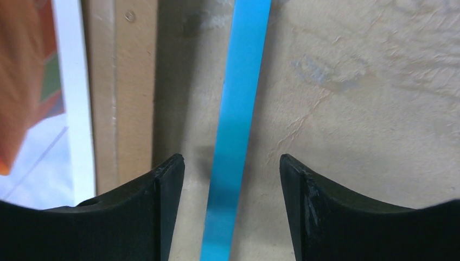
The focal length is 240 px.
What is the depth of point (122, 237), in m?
0.068
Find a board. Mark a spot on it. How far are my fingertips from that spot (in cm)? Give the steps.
Where the fingertips would meet: pixel (231, 158), depth ≈ 15.0 cm
Board: pixel (125, 81), depth ≈ 12.3 cm
Ahead = object depth - fingertip depth = 12.3 - 15.0 = -2.7 cm
Right of the fingertips ≈ -5.6 cm
Down from the fingertips ≈ -4.3 cm
Distance = √(ahead² + right² + down²) = √((-2.7)² + (-5.6)² + (-4.3)²) = 7.6 cm
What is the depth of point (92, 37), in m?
0.117
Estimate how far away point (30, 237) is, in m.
0.041
